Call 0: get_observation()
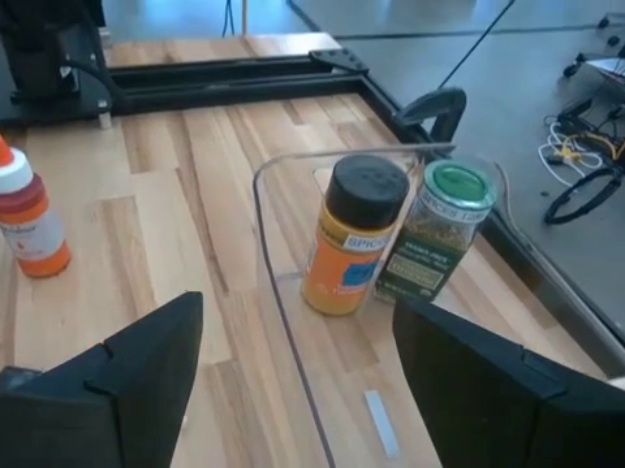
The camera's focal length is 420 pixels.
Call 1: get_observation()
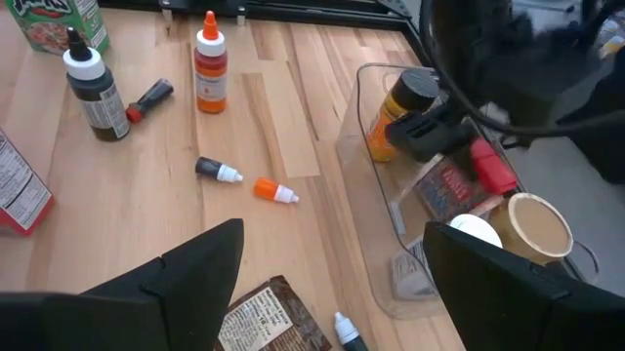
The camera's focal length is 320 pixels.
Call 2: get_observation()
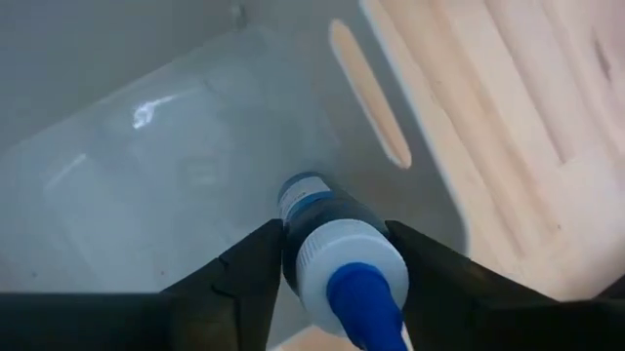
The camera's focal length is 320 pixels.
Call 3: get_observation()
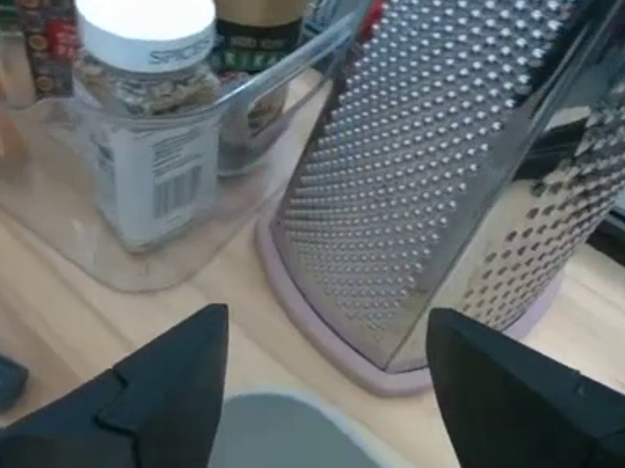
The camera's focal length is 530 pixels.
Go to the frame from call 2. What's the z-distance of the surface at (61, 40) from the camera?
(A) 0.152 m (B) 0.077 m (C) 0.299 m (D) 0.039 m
A
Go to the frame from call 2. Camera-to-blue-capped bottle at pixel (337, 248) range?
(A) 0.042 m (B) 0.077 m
B
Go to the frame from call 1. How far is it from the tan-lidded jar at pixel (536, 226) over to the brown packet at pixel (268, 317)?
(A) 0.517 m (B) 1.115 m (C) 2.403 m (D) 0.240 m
D
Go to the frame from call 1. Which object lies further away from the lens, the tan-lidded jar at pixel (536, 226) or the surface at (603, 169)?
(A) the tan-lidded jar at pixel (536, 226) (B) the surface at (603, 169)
B
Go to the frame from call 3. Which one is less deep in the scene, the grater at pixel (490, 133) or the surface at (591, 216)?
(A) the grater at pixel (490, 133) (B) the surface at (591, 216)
A
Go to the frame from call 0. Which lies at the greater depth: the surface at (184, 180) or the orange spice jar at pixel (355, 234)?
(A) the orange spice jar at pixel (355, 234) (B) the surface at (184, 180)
B
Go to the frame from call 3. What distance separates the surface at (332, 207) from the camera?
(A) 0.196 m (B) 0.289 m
A
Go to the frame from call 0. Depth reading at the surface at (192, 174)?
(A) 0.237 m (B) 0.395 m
B
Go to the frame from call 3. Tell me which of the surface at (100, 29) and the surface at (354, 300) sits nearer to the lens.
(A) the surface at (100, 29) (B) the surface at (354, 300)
A
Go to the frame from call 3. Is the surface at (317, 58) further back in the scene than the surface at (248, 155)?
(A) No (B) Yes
A
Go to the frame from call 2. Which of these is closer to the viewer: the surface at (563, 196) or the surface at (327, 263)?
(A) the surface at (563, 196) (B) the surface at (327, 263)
B
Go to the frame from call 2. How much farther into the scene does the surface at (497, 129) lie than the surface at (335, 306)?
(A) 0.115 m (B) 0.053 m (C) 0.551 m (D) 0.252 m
A
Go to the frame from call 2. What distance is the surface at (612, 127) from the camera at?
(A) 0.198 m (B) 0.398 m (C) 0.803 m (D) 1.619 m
A
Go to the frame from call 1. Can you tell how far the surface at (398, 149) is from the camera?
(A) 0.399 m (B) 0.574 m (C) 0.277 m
C
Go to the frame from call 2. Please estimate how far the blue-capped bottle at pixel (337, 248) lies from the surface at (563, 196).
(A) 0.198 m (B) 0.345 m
A
